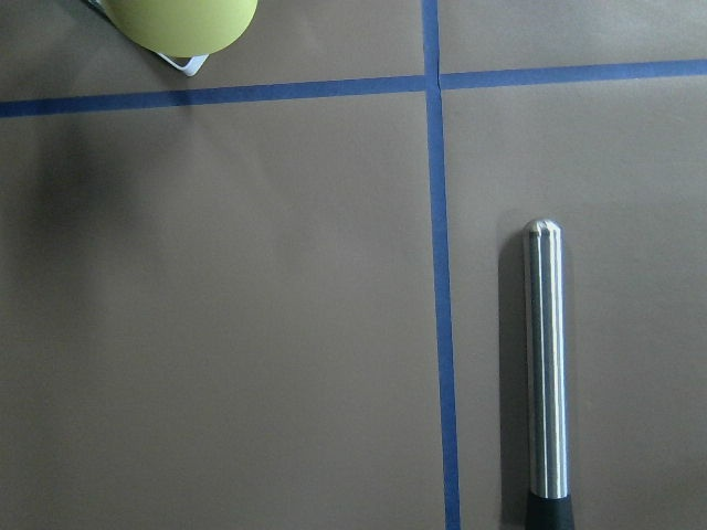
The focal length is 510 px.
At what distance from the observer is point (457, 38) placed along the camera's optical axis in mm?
322

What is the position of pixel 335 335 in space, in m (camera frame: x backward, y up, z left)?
(-0.335, -0.044, 0.012)

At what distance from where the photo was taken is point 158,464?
34.1 cm

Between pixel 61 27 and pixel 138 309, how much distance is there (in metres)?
0.185

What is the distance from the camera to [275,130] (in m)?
0.326

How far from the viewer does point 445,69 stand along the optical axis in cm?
32.3

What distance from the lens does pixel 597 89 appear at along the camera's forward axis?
324 mm

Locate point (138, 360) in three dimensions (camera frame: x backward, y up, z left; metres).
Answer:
(-0.336, -0.061, 0.141)

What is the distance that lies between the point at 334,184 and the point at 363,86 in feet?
0.211

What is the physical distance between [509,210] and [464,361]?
0.335ft

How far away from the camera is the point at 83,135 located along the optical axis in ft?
1.073

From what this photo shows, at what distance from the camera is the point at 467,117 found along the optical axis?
325 millimetres

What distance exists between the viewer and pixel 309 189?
32.9 cm

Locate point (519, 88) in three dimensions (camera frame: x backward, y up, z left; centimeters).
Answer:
(-32.4, 11.3, -10.4)

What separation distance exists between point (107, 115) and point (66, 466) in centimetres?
23.3

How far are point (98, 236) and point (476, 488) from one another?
0.297 m

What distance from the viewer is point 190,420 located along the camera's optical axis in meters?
0.339
